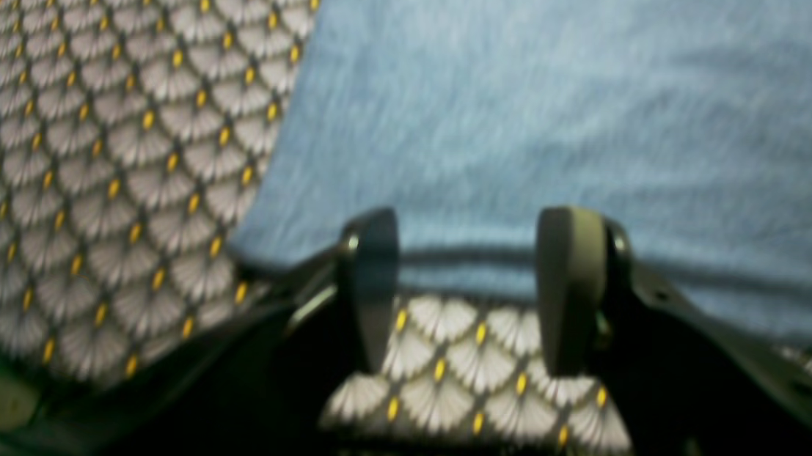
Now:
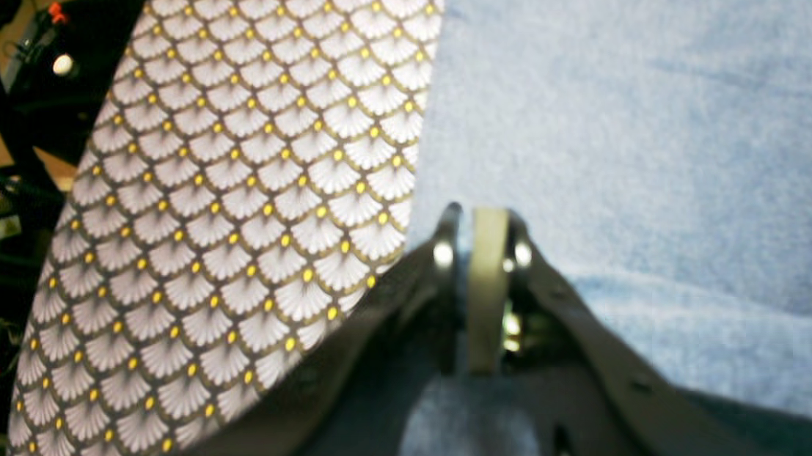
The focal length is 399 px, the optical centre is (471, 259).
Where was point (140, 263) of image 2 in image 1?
out of view
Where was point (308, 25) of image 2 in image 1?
out of view
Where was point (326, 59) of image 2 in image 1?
out of view
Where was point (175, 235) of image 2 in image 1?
out of view
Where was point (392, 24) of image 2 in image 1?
out of view
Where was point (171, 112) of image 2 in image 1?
out of view
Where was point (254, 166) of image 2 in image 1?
out of view
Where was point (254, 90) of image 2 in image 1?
out of view
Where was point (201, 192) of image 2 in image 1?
out of view
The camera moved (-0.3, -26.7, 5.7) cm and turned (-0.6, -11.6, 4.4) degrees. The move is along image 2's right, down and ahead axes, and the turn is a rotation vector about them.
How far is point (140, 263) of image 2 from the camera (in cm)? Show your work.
Match in image 1: out of view, so can't triangulate
Depth ~ 25.5 cm
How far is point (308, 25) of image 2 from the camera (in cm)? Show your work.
Match in image 1: out of view, so can't triangulate
Depth ~ 29.5 cm
